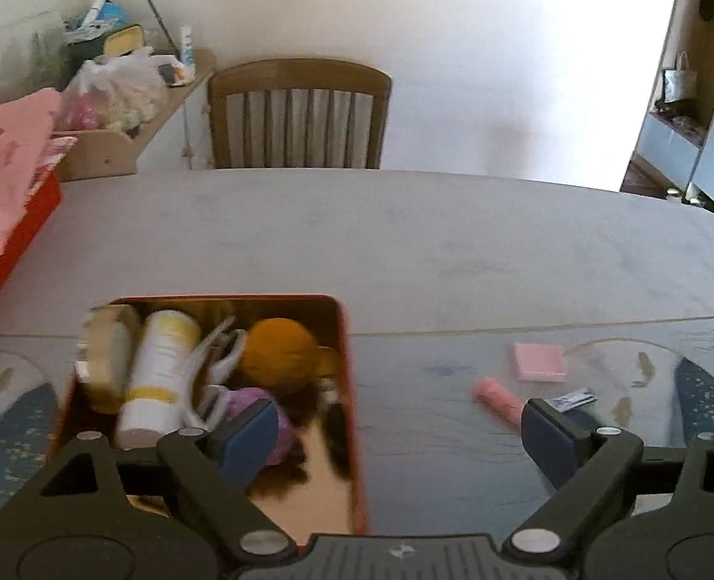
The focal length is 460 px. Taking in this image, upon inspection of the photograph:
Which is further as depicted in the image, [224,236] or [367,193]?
[367,193]

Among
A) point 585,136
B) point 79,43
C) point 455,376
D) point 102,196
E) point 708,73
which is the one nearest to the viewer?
point 455,376

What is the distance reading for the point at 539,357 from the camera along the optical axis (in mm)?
361

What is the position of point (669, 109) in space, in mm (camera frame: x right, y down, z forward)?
(2043, -1226, 2389)

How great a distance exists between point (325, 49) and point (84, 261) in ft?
2.844

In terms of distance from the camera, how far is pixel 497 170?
1.317 metres

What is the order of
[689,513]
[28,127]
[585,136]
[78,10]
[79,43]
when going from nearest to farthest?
[689,513] < [28,127] < [79,43] < [78,10] < [585,136]

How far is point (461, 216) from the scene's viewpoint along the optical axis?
53.6cm

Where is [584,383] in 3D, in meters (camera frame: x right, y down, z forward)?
(0.189, 0.079, 0.347)

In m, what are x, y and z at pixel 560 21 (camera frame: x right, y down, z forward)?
(0.538, -0.739, 1.019)

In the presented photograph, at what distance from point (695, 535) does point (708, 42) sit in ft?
11.351

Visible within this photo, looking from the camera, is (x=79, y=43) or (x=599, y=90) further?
(x=599, y=90)

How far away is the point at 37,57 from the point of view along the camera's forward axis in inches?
23.14

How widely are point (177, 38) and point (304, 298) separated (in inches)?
35.98

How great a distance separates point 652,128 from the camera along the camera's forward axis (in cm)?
249.9

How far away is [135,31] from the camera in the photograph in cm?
79.4

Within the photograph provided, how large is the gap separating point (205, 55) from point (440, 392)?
3.418 feet

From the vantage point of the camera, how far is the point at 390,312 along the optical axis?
405 millimetres

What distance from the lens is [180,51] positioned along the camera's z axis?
895mm

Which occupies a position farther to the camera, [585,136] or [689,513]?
[585,136]

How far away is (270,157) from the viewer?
117.1cm

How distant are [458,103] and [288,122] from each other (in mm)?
463

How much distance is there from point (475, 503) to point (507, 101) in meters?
1.181
